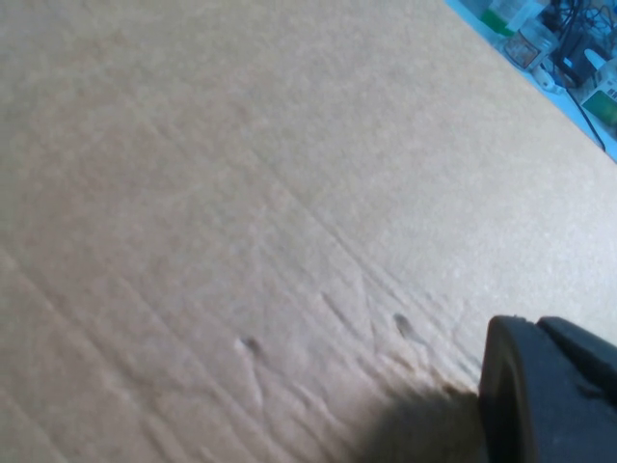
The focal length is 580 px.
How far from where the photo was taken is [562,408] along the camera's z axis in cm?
7.9

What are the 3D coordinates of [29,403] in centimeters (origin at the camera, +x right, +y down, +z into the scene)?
(-4.4, 2.6, 9.5)

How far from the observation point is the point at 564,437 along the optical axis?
0.071m

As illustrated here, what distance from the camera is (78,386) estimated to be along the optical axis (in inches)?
3.88

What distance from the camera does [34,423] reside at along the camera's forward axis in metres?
0.094

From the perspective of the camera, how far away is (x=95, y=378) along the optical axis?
0.100m

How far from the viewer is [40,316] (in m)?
0.101

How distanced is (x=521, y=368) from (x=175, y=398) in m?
0.059

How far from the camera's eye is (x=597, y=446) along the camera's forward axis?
68 mm

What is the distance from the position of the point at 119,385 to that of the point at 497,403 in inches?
2.60

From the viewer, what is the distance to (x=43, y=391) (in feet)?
0.315

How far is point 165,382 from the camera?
0.105 m

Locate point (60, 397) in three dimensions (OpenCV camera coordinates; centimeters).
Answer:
(-4.0, 2.6, 9.7)

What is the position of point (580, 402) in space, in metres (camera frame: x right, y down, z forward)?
(0.038, 0.023, 0.081)
